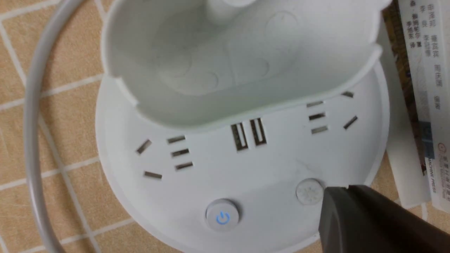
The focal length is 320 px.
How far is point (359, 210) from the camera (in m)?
0.099
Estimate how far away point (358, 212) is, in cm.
9.8
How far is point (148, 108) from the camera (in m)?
0.086
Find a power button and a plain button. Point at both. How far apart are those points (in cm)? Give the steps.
Power button: at (222, 215), depth ~ 14.9 cm
Plain button: at (309, 191), depth ~ 15.4 cm
Difference across the image ~ 4.3 cm
Depth difference = 15.4 - 14.9 = 0.5 cm
Distance = sqrt(difference across the image**2 + depth difference**2) = sqrt(4.3**2 + 0.5**2) = 4.3 cm
